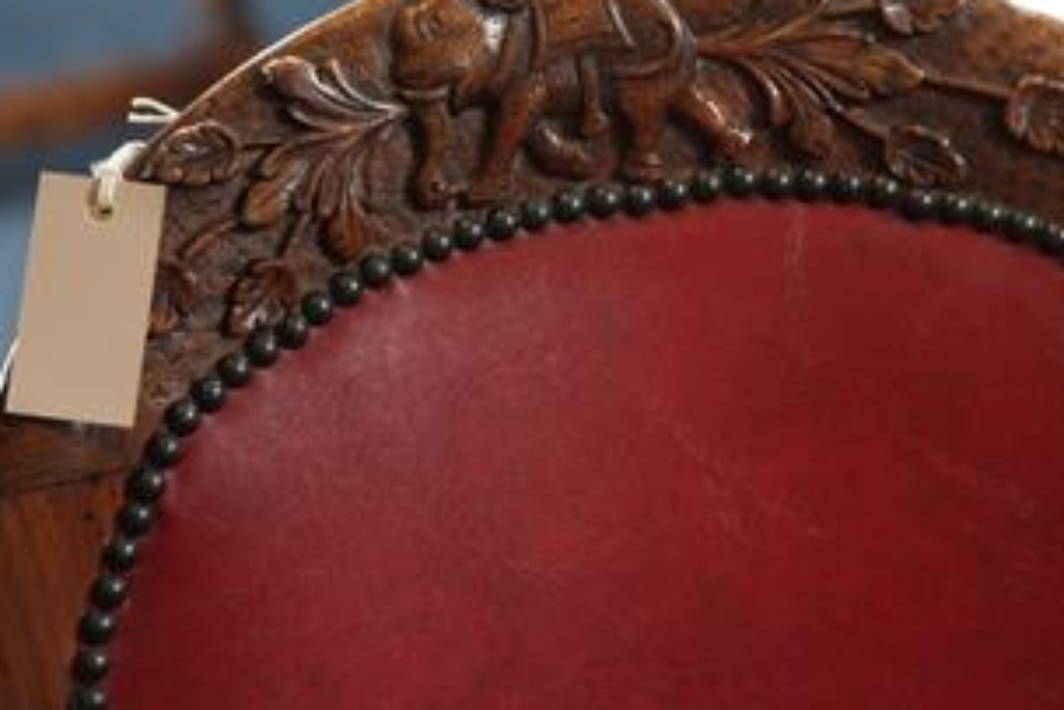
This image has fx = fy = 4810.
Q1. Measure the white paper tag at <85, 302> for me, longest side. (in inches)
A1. 3.0 in

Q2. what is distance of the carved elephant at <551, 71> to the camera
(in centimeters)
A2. 158.0 cm

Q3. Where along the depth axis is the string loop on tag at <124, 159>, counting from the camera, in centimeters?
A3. 153.3 cm

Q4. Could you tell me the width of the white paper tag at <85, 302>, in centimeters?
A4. 3.9 cm

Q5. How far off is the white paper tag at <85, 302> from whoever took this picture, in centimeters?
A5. 152.5 cm

